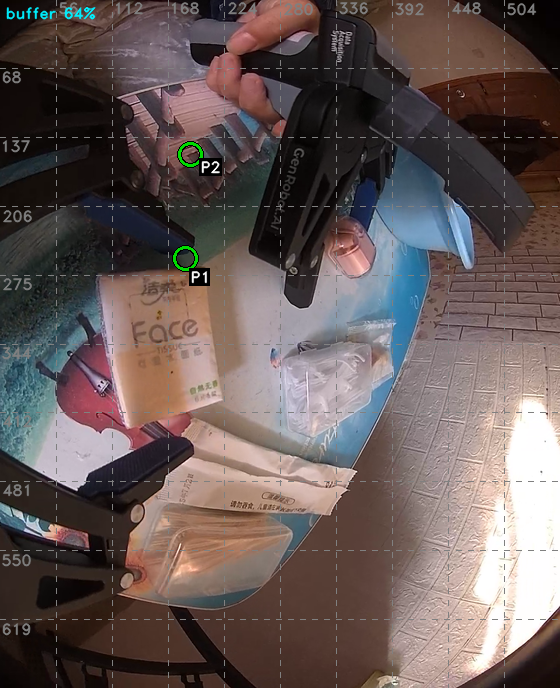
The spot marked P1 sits 12.6 cm from the camera.
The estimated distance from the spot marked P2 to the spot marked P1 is 6.7 cm.
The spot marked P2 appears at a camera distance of 11.9 cm.
